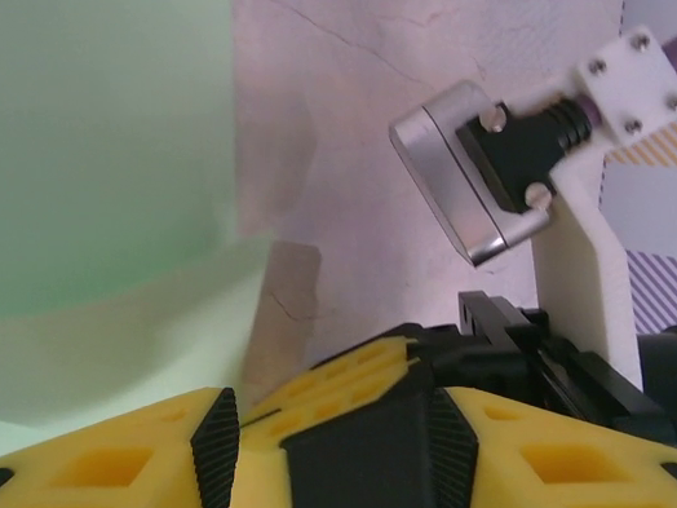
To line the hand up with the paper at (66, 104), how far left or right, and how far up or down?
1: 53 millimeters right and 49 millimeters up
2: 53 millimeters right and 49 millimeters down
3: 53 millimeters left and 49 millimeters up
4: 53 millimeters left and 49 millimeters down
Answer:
3
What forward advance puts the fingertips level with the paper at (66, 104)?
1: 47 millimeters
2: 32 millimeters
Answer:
2
